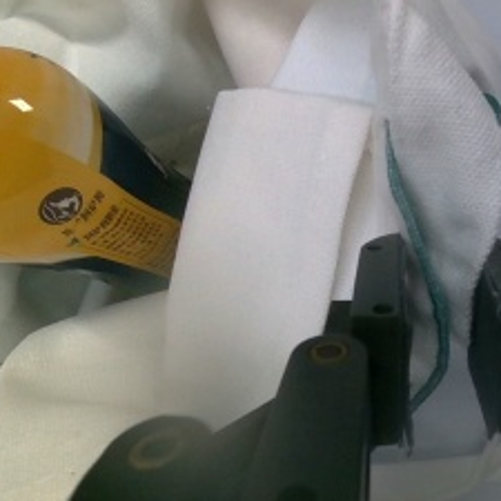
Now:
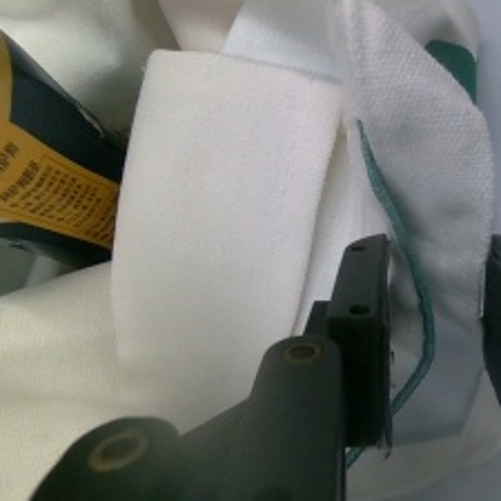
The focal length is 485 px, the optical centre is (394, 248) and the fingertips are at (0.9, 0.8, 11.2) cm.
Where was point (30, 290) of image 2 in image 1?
[94, 313]
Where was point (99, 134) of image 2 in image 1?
[163, 176]
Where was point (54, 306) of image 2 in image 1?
[114, 326]
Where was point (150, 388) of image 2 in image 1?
[189, 394]
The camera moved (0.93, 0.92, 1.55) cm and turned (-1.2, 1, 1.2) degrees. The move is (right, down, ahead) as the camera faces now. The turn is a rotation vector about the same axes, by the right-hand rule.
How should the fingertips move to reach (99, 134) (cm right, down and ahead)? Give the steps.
Same point in image 1: (163, 176)
Lens distortion: small
Without the rotation = (163, 176) rotated by (1.2, -1, -1.2) degrees = (150, 170)
Disparity in x = 150 - 99 = 51 px
Pixels from centre = 150 - 394 = -244 px
Depth = (focal length * move right - pixels from centre * move ahead) / disparity = (485 * 0.93 - (-244) * 1.55) / 51 = (451.05 - (-378.2)) / 51 = 829.25 / 51 = 16.3 cm
Right of the camera = (x - centre x) * depth / focal length = (99 - 394) * 16.3 / 485 = -9.9 cm
Down from the camera = (y - centre y) * depth / focal length = (134 - 248) * 16.3 / 485 = -3.8 cm
Offset = (right, down, depth) - fingertips = (-9.9, -3.8, 16.3) - (0.9, 0.8, 11.2) = (-10.8, -4.6, 5.1) cm
Between the fingers? no
